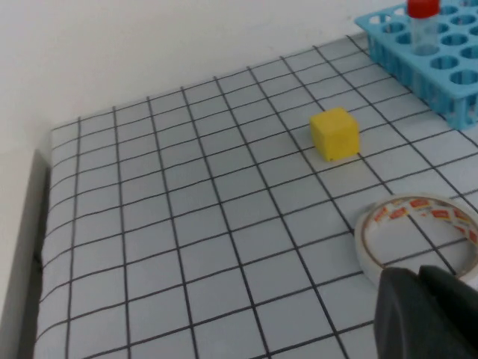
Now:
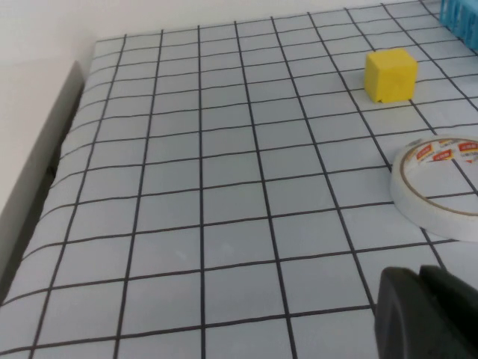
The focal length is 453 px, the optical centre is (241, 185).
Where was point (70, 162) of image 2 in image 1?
[52, 276]
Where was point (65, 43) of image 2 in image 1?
[19, 134]
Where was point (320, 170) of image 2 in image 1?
[291, 245]
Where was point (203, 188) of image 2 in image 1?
[186, 284]
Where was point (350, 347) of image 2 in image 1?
out of view
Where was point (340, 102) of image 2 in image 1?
[295, 164]
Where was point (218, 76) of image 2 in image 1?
[177, 152]
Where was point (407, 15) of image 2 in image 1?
[340, 55]
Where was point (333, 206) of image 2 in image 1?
[309, 284]
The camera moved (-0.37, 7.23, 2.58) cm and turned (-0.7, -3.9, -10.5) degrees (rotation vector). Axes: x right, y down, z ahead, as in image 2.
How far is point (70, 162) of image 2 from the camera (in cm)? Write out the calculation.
Same point in image 1: (52, 276)
Lens distortion: small
Without the rotation = (52, 276) rotated by (0.7, 3.9, 10.5) degrees = (75, 236)
Disparity in y = 236 − 162 = 74 px
Pixels from centre = 236 − 185 = 51 px
Depth = (focal length × move down − pixels from centre × move ahead) / disparity = (453 × 7.23 − 51 × 2.58) / 74 = (3275.19 − 131.58) / 74 = 3143.61 / 74 = 42.5 cm
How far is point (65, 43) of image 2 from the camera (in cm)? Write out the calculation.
Same point in image 1: (19, 134)
Lens distortion: small
Without the rotation = (19, 134) rotated by (0.7, 3.9, 10.5) degrees = (68, 94)
Disparity in y = 94 − 43 = 51 px
Pixels from centre = 94 − 185 = -91 px
Depth = (focal length × move down − pixels from centre × move ahead) / disparity = (453 × 7.23 − (-91) × 2.58) / 51 = (3275.19 − (-234.78)) / 51 = 3509.97 / 51 = 68.8 cm
